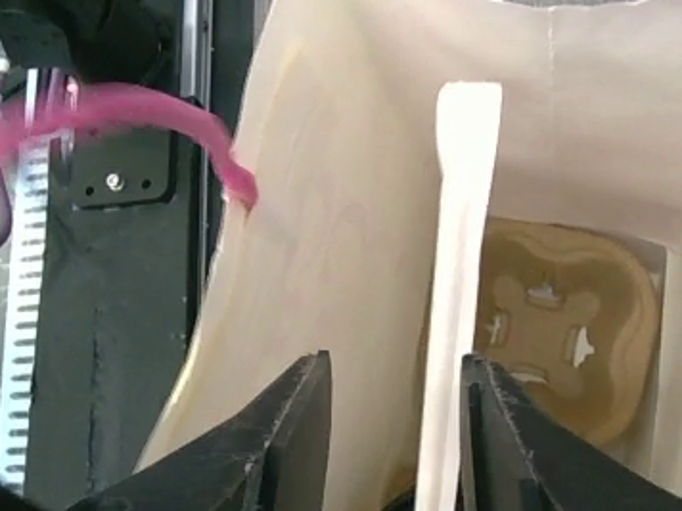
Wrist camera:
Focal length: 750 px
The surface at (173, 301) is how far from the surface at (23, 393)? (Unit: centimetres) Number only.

11.3

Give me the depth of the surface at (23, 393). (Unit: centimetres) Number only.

48.0

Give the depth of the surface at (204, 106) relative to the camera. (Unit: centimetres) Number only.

49.8

